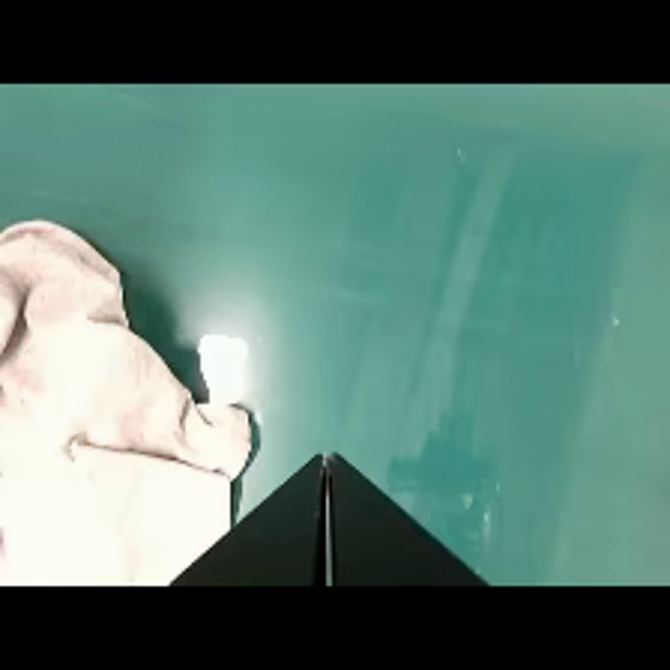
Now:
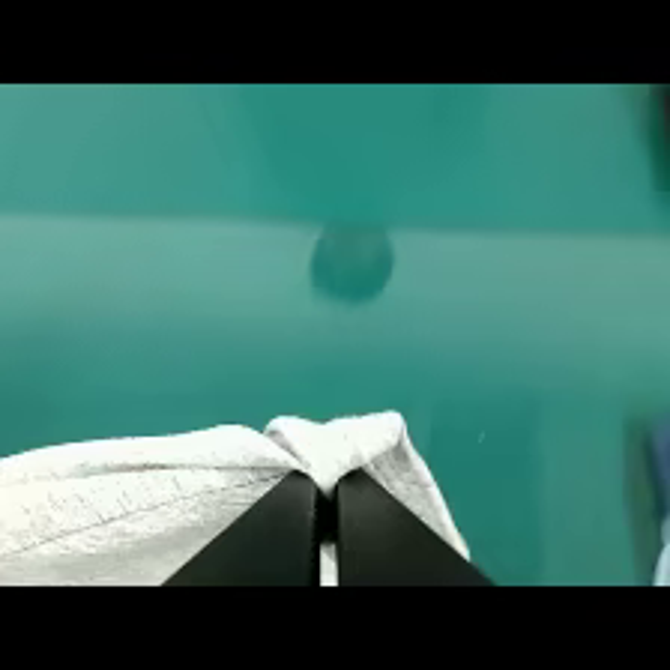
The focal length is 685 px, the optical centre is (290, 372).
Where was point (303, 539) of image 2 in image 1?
on the gripper
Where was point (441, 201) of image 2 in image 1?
out of view
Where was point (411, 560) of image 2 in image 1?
on the gripper
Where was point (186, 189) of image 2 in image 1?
out of view
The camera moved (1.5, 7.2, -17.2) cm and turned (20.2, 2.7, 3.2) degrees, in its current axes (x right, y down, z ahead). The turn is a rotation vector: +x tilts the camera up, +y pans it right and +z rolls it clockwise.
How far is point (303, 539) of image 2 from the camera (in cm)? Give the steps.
Same point in image 1: it moves with the camera, so can't triangulate
Estimated depth ≈ 12.6 cm
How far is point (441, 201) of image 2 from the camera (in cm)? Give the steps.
Same point in image 1: out of view, so can't triangulate
Estimated depth ≈ 54.3 cm
